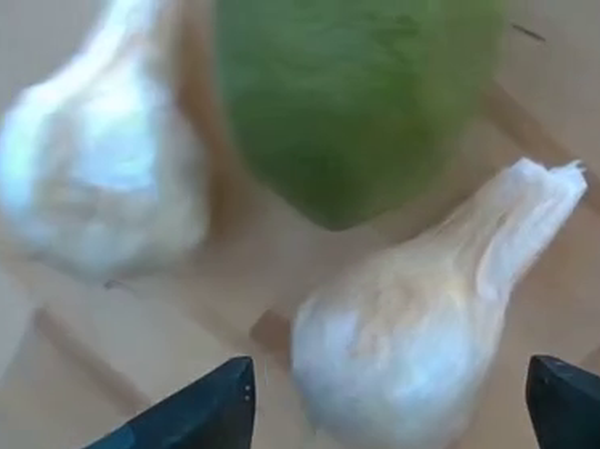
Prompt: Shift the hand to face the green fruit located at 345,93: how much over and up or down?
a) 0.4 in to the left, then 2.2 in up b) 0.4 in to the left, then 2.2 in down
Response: a

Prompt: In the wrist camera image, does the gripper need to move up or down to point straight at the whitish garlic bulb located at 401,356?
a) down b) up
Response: b

